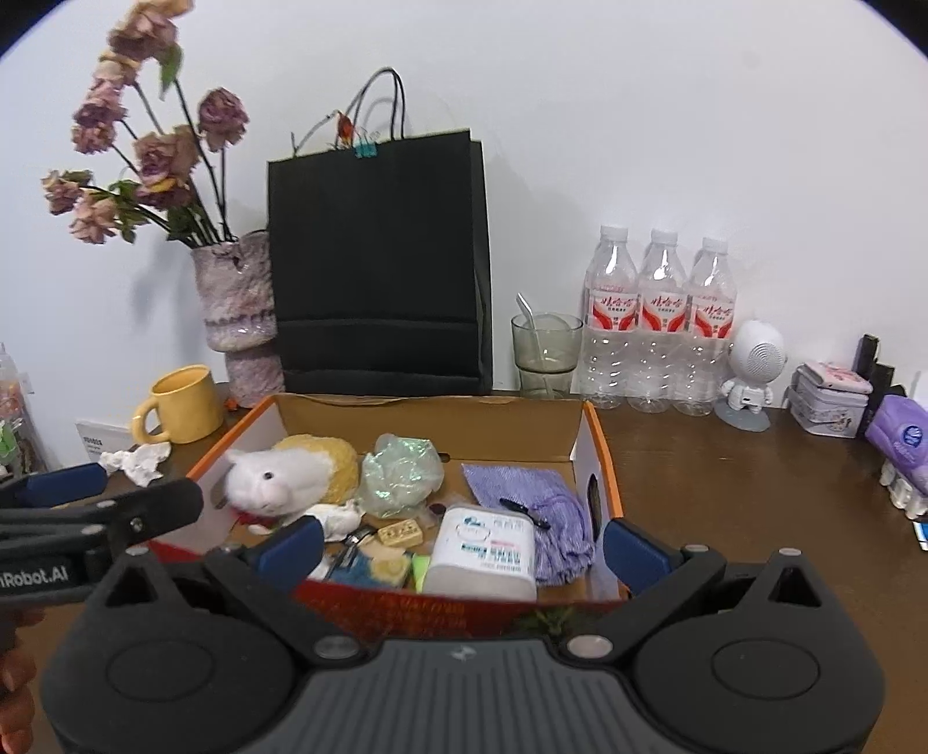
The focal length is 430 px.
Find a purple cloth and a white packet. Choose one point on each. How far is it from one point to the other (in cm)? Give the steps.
Purple cloth: pixel (534, 499), depth ≈ 34.8 cm
White packet: pixel (488, 546), depth ≈ 25.2 cm
Offset across the image ≈ 4.4 cm
Depth offset = 34.8 − 25.2 = 9.6 cm
Distance = √(offset across the image² + depth offset²) = √(4.4² + 9.6²) = 10.6 cm
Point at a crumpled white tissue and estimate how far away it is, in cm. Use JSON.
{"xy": [137, 461], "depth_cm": 42.1}
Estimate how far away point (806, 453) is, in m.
0.411
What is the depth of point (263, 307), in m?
0.504
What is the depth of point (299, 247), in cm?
44.2
